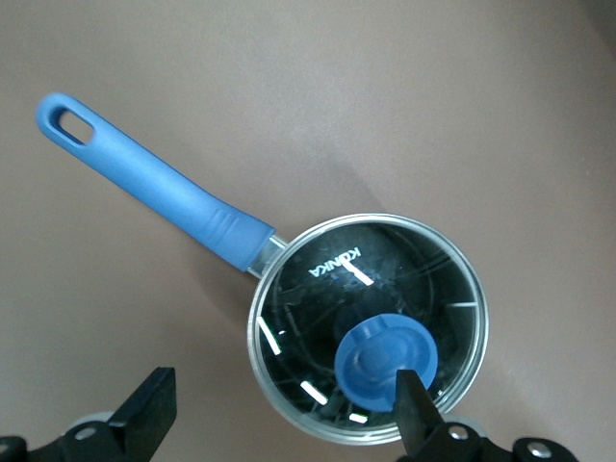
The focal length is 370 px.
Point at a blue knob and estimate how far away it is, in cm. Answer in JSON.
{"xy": [386, 364], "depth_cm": 22.1}
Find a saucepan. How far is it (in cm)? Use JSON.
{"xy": [370, 326], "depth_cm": 21.7}
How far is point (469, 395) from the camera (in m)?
0.36
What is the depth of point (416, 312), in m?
0.28
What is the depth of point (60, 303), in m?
0.34
